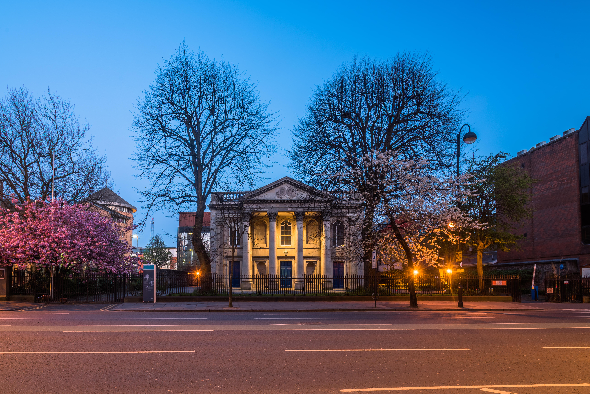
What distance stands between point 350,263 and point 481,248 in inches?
688

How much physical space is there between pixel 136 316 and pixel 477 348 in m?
13.6

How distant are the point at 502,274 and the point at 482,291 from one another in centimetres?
1478

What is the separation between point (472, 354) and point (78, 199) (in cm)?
3226

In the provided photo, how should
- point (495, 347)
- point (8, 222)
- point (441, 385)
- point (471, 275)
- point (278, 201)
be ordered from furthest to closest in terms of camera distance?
point (278, 201), point (471, 275), point (8, 222), point (495, 347), point (441, 385)

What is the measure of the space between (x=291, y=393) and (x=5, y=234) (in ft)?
82.2

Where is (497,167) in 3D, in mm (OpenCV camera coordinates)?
(15972, -2344, 33719)

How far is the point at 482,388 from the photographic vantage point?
655cm

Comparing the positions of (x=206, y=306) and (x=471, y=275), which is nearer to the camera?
(x=206, y=306)

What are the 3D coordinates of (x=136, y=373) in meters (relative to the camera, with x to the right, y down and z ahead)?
(-2.63, 2.94, 7.11)

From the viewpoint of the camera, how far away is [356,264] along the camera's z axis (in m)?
47.4

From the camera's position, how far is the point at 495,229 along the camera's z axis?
117 ft

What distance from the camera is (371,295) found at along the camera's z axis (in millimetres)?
28391

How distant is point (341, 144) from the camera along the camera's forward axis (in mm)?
30906

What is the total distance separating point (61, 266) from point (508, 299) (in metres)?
29.7

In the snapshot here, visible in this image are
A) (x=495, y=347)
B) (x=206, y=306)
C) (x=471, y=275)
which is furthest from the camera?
(x=471, y=275)

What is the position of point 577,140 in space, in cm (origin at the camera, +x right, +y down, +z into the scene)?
(2740, -552, 4138)

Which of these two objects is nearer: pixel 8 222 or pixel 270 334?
pixel 270 334

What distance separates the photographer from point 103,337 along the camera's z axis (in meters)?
10.8

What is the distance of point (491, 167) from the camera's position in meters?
33.4

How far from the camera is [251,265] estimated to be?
50094 mm

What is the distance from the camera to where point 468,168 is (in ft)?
111
